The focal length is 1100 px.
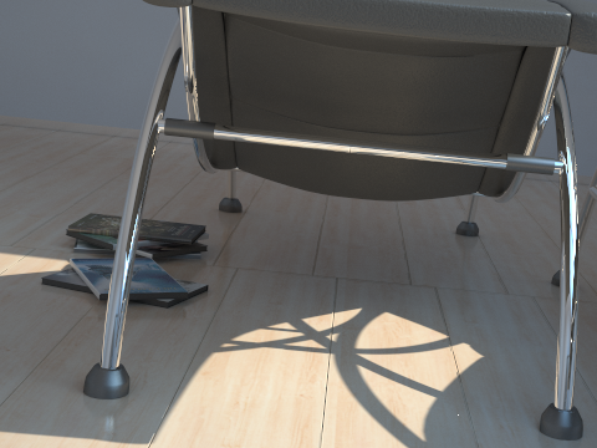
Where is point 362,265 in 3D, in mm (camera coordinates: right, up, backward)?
(172, -111, -2948)

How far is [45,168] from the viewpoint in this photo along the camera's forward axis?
403 centimetres

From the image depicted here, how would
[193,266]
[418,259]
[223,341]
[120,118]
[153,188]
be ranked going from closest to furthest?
[223,341] → [193,266] → [418,259] → [153,188] → [120,118]

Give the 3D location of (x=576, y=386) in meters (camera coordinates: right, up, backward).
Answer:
(0.53, -0.31, -2.08)

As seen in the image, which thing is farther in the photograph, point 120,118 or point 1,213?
point 120,118

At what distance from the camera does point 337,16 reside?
1.39 meters

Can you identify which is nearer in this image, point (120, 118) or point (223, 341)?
point (223, 341)

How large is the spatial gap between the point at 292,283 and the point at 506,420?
921 mm

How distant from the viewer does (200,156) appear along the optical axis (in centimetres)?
222

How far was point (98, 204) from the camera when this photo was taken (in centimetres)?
346

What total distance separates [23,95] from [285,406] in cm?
355

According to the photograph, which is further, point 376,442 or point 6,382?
point 6,382

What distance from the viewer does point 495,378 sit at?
6.86 ft

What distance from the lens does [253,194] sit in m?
3.89

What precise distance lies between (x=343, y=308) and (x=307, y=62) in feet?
2.25

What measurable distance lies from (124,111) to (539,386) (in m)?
3.35

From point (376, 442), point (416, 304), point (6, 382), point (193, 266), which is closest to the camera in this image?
point (376, 442)

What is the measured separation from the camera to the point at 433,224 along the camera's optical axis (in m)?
3.64

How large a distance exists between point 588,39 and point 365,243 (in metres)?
1.90

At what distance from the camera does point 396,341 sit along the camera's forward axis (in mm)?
2281

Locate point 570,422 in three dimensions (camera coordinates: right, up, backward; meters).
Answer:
(0.45, -0.33, -1.81)

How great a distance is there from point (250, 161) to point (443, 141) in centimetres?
43

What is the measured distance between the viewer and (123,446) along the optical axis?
1.65m
